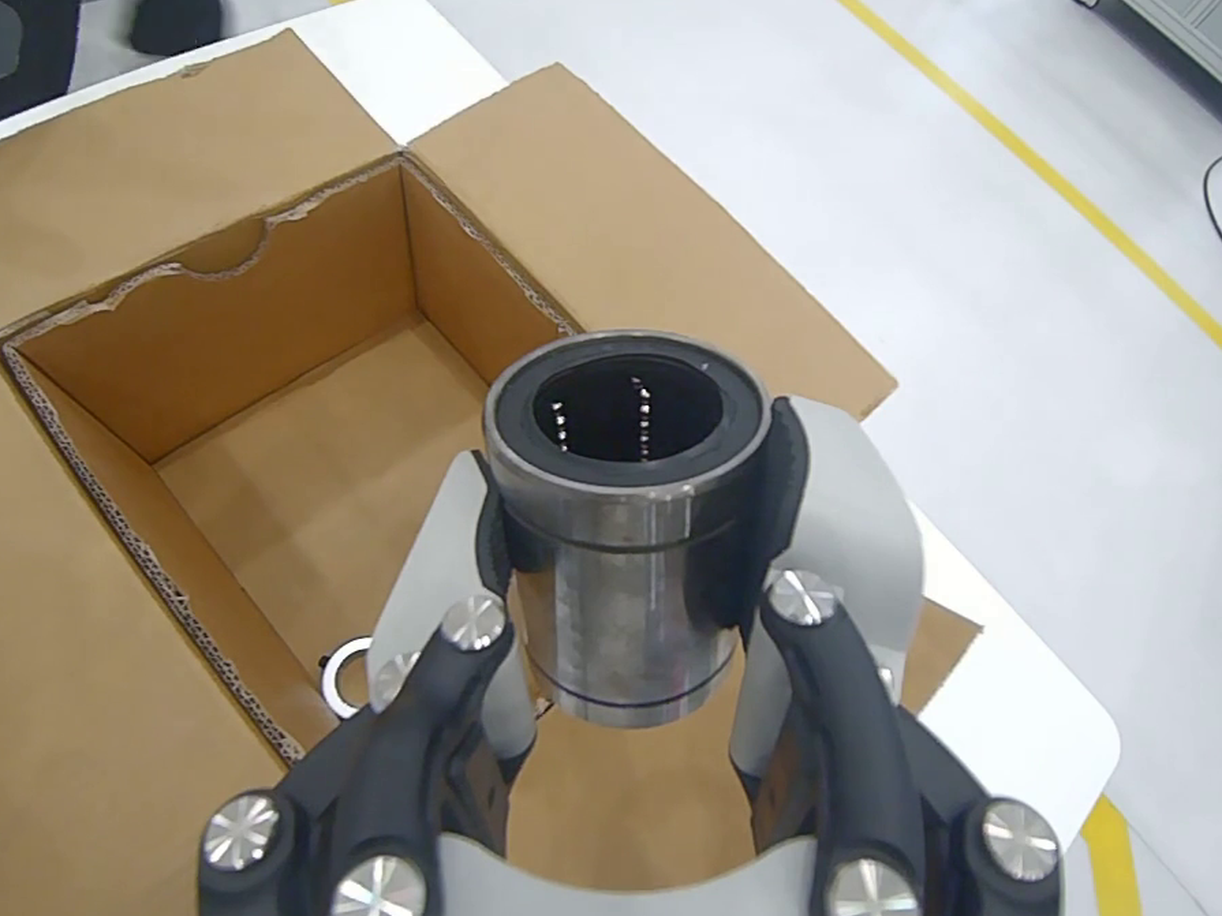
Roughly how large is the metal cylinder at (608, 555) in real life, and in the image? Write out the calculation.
True size ≈ 7.6 cm
Edge pixels: (587, 718), (637, 333)
Apparent size = √((637 - 587)² + (718 - 333)²) = 388 px
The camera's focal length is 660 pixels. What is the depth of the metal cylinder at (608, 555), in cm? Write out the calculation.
Depth = focal length × true size / apparent size = 660 × 7.6 / 388 = 12.9 cm
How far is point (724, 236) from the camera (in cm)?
38.0
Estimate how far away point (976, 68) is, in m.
2.137
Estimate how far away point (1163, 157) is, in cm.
219.9
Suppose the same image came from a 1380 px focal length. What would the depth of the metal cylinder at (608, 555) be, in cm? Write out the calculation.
Depth = focal length × true size / apparent size = 1380 × 7.6 / 388 = 27.0 cm
